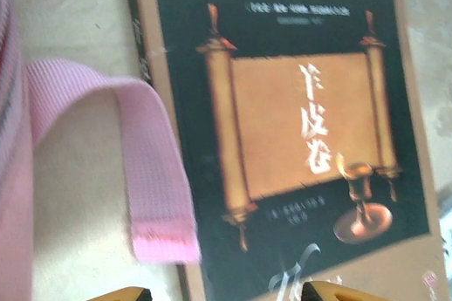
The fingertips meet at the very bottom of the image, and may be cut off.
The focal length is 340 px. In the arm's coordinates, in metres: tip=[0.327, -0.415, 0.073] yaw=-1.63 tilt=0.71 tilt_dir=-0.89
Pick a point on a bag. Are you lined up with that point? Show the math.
Bag: at (3, 104)
Going straight down, the gripper lands at: (166, 265)
Gap right in the image ≈ -0.052 m
Gap up in the image ≈ 0.052 m
Image right, in the arm's axes = (cos(yaw), sin(yaw)) = (cos(-1.63), sin(-1.63)) = (-0.059, -0.998)
Image up, in the arm's axes = (-sin(yaw), cos(yaw)) = (0.998, -0.059)
Move = gap right × image right + gap up × image up = -0.052 × (-0.059, -0.998) + 0.052 × (0.998, -0.059) = (0.055, 0.049) m
New position = tip + move = (0.327, -0.415) + (0.055, 0.049) = (0.382, -0.366) m
Length of the move = √(0.055² + 0.049²) = 0.074 m
Lined up (within 0.02 m)? 0.074 ≥ 0.02, so no
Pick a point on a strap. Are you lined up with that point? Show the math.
Strap: at (159, 194)
Going straight down, the gripper lands at: (166, 265)
Gap right in the image ≈ -0.003 m
Gap up in the image ≈ 0.026 m
Image right, in the arm's axes = (cos(yaw), sin(yaw)) = (cos(-1.63), sin(-1.63)) = (-0.059, -0.998)
Image up, in the arm's axes = (-sin(yaw), cos(yaw)) = (0.998, -0.059)
Move = gap right × image right + gap up × image up = -0.003 × (-0.059, -0.998) + 0.026 × (0.998, -0.059) = (0.026, 0.001) m
New position = tip + move = (0.327, -0.415) + (0.026, 0.001) = (0.353, -0.414) m
Length of the move = √(0.026² + 0.001²) = 0.026 m
Lined up (within 0.02 m)? 0.026 ≥ 0.02, so no
